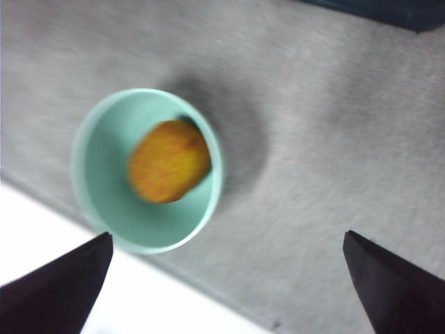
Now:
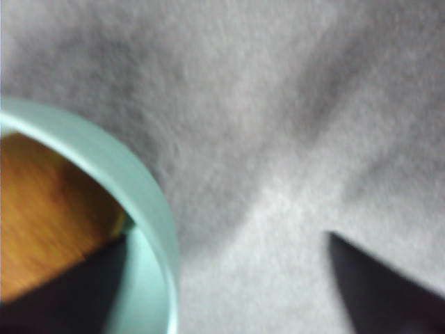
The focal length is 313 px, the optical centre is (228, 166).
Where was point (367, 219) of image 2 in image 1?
[334, 155]
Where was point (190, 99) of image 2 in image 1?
[231, 100]
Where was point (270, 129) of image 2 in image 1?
[271, 109]
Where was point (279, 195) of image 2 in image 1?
[281, 146]
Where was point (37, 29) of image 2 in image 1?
[166, 79]
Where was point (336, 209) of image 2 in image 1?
[315, 151]
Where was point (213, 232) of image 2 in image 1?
[247, 175]
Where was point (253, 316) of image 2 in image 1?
[277, 235]
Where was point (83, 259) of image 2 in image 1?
on the gripper
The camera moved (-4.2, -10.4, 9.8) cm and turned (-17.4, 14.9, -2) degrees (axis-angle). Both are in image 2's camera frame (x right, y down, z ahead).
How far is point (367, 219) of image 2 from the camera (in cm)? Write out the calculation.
Match in image 1: (334, 155)
Lens distortion: small
With the camera's turn undone = (334, 155) rotated by (17.4, -14.9, 2) degrees = (254, 61)
Disparity in y = 61 - 219 = -158 px
Pixels from centre = 61 - 166 = -105 px
Depth = (focal length * move down - pixels from centre * move ahead) / disparity = (313 * (-10.4) - (-105) * 9.8) / (-158) = (-3255.2 - (-1029)) / (-158) = -2226.2 / (-158) = 14.1 cm
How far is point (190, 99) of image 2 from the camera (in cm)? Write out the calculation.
Match in image 1: (231, 100)
Lens distortion: small
With the camera's turn undone = (231, 100) rotated by (17.4, -14.9, 2) degrees = (147, -16)
Disparity in y = -16 - 99 = -115 px
Pixels from centre = -16 - 166 = -182 px
Depth = (focal length * move down - pixels from centre * move ahead) / disparity = (313 * (-10.4) - (-182) * 9.8) / (-115) = (-3255.2 - (-1783.6)) / (-115) = -1471.6 / (-115) = 12.8 cm
